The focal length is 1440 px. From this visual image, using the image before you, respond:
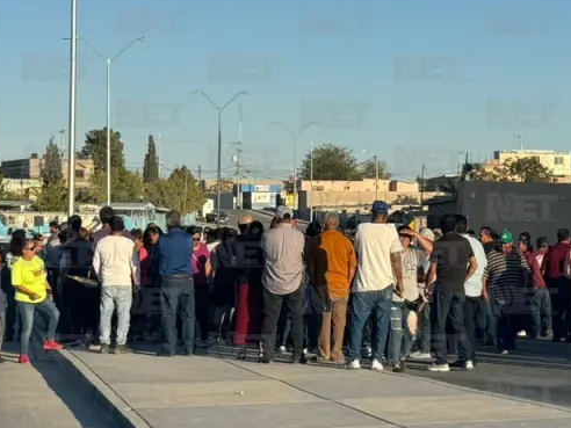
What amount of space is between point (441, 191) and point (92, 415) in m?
28.6

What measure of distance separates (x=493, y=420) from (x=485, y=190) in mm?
29370

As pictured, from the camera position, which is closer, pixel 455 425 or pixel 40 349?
pixel 455 425

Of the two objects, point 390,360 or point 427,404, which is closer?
point 427,404

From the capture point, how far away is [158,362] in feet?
59.8

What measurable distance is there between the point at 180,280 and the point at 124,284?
1.00 metres

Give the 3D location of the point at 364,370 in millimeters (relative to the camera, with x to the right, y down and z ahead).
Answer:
(948, 1868, 17122)

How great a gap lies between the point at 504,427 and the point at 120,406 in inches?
147

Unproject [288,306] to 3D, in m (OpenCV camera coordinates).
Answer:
(0.04, 1.18, 18.26)

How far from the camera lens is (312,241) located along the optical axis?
18393mm

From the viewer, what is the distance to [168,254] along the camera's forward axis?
18380 mm

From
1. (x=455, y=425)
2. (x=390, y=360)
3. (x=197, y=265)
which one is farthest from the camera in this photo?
(x=197, y=265)

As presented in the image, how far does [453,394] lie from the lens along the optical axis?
14.3 metres

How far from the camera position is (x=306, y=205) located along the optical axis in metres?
69.3

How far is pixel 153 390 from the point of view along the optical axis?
1500 centimetres

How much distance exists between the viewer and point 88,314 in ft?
71.9

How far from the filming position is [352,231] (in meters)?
20.5

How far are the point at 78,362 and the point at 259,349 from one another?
281 cm

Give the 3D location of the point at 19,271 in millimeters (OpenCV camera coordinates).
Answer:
(-3475, 758, 18775)

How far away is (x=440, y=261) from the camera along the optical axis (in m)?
17.0

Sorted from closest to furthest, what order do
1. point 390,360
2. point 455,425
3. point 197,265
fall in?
point 455,425 → point 390,360 → point 197,265

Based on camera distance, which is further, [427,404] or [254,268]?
[254,268]

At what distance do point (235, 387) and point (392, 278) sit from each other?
2.70m
